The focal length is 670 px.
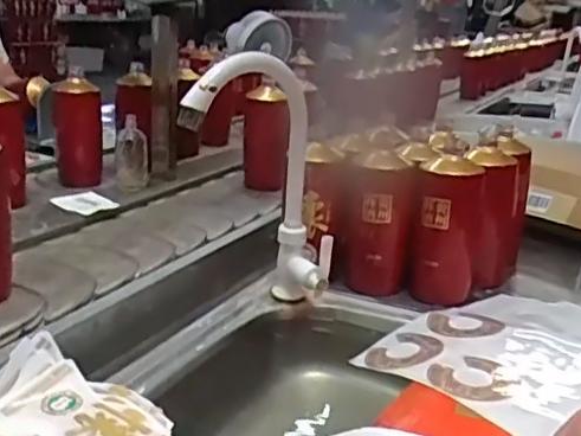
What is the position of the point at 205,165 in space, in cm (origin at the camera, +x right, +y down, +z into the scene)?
(-16.8, -10.4, 131.8)

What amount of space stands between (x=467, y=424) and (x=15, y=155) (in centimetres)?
76.8

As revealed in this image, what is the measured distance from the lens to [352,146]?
91.9 centimetres

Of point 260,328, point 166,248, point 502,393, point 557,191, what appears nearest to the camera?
point 502,393

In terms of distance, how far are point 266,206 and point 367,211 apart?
11.40 inches

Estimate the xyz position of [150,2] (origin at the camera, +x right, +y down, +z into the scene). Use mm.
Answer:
(-216, -333, 1035)

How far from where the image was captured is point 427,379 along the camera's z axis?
2.115 ft

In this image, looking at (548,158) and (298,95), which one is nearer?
(298,95)

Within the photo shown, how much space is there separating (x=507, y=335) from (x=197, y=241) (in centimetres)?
41.8

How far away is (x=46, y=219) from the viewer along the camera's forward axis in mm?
926

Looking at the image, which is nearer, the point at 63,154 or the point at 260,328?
the point at 260,328

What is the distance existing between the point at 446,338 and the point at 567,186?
1.447ft

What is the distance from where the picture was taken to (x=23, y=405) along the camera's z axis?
56.5cm

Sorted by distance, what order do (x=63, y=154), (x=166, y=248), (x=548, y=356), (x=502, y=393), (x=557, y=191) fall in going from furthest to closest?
(x=63, y=154), (x=557, y=191), (x=166, y=248), (x=548, y=356), (x=502, y=393)

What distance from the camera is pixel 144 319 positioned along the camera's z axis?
0.75 metres

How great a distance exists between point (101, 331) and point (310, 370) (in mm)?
237

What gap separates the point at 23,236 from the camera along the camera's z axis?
2.857 feet

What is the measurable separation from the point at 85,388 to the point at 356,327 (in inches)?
13.39

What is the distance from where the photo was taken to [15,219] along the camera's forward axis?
0.93 metres

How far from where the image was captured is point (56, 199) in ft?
3.31

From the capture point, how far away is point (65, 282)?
772 millimetres

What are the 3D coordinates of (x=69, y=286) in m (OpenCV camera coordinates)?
(-0.250, 0.077, 0.751)

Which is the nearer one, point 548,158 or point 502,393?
point 502,393
